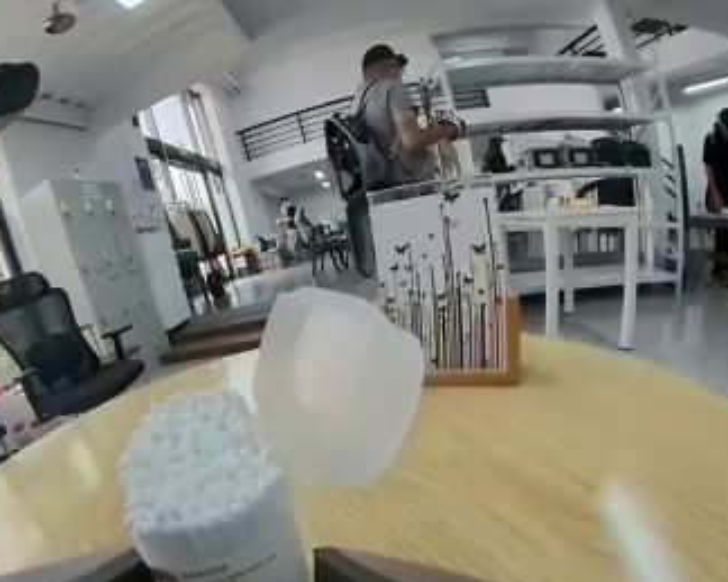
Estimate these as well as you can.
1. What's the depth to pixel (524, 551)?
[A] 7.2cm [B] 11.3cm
[B]
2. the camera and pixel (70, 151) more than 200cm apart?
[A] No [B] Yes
[B]
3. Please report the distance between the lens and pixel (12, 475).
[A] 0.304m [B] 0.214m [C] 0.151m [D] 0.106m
[C]
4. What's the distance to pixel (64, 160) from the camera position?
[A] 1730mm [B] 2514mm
[B]
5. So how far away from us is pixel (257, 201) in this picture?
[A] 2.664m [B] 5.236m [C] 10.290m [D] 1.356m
[B]
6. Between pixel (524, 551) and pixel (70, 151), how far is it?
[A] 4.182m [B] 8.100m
[A]
